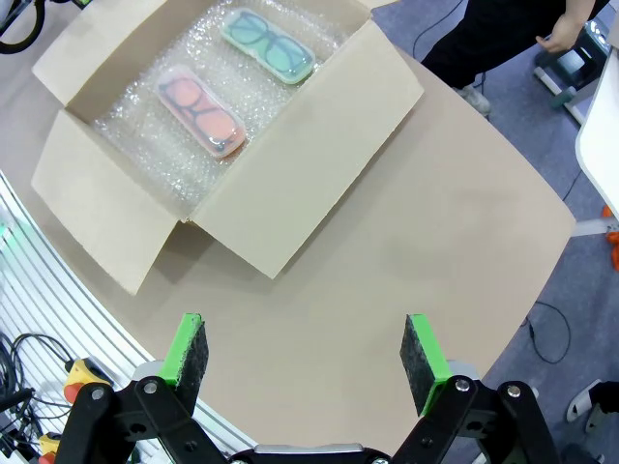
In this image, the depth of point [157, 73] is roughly forty-seven centimetres.
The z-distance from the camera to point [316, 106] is thirty-nine centimetres.
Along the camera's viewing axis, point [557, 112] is one hundred forty-three centimetres out.
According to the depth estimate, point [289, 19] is forty-eight centimetres from the camera.
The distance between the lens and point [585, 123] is fifty-two centimetres.
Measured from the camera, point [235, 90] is forty-seven centimetres away.
